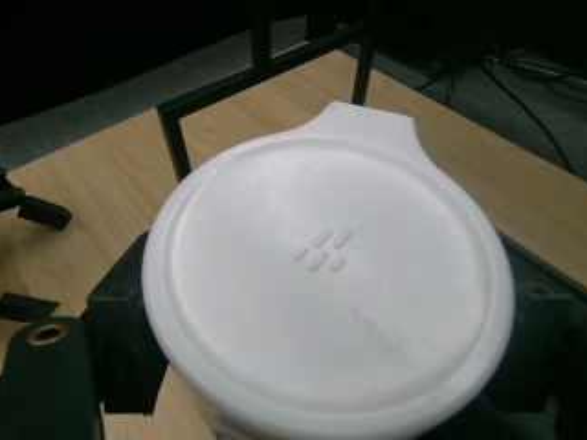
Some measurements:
A string stretched from pixel 439,87 to pixel 96,272 would measure 1.65 metres.
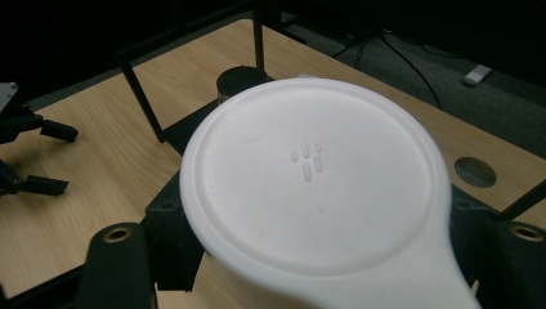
A string stretched from pixel 307,72 to pixel 36,195 would measure 0.44 metres.
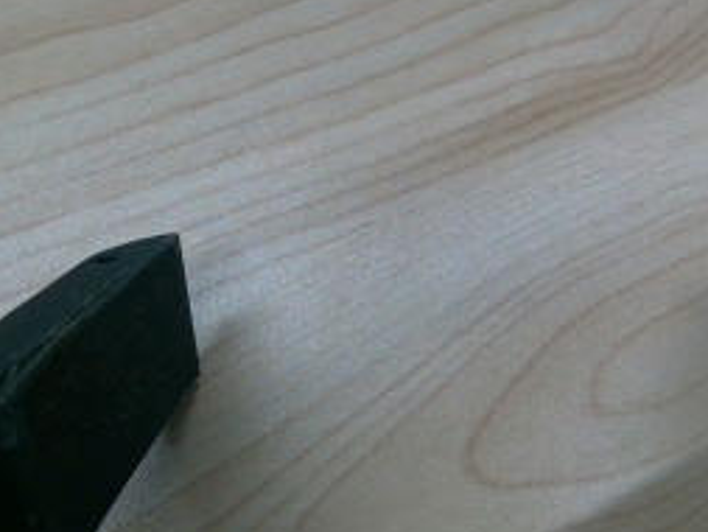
A string stretched from pixel 74,60 to pixel 82,463 would measure 0.09 metres.
